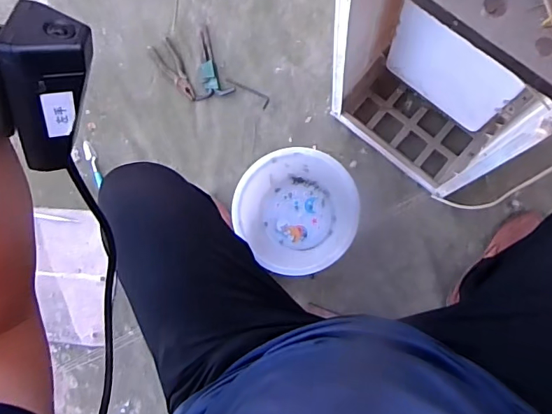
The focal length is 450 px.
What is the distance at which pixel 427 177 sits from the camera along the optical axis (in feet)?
3.032

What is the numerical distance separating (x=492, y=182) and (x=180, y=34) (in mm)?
779

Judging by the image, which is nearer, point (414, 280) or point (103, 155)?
point (414, 280)

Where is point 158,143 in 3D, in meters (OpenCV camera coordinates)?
(-0.270, -0.146, 1.051)

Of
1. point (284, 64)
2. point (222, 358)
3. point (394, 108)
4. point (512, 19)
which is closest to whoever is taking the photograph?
point (512, 19)

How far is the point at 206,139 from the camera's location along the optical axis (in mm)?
1033

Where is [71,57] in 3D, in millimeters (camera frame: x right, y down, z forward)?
(-82, -60, 185)

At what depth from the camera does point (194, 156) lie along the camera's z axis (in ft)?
3.387

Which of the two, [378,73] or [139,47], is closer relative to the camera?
[378,73]

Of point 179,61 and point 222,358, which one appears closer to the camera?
point 222,358

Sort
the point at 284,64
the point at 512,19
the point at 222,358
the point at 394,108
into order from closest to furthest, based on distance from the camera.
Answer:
the point at 512,19, the point at 222,358, the point at 394,108, the point at 284,64

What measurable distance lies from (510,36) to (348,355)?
33.6cm

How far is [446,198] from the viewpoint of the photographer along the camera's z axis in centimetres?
90.7

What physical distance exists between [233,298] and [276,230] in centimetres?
44.2

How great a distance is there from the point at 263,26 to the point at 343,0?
52.7 centimetres

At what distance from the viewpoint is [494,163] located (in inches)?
23.67

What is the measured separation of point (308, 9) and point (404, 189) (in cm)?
47.7

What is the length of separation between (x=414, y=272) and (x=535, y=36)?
2.003 ft

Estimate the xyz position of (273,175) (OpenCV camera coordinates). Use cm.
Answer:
(-0.5, -6.9, 97.1)

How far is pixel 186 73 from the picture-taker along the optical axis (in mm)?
1052

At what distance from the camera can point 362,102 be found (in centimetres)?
94.9

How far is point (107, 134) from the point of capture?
1071 millimetres

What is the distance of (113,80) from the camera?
107.3cm
